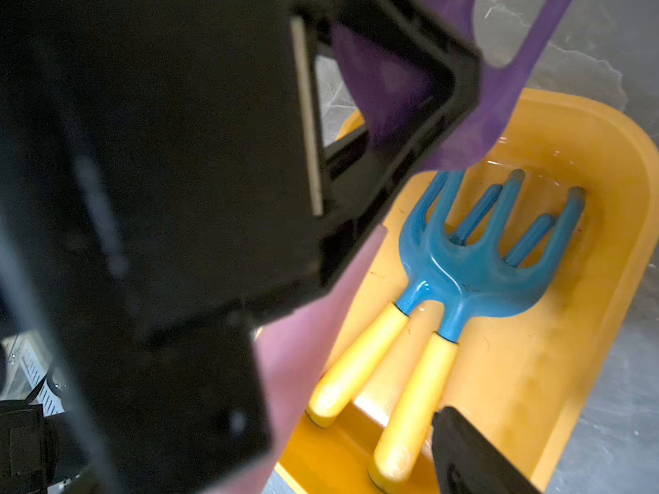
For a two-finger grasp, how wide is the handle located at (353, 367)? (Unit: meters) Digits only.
0.023
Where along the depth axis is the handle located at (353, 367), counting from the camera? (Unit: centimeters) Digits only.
23.0
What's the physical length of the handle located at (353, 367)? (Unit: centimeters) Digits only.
10.0
